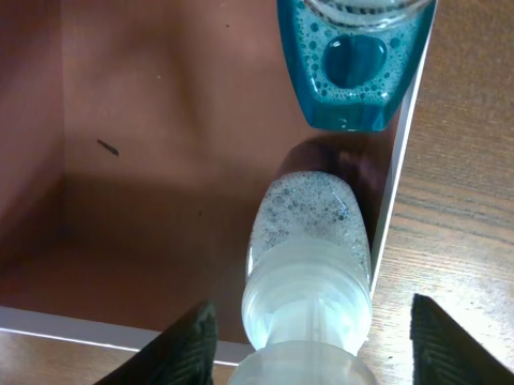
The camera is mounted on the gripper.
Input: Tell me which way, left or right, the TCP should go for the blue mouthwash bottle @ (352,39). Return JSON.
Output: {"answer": "right"}
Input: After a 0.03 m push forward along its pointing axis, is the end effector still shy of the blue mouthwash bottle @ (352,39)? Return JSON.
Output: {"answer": false}
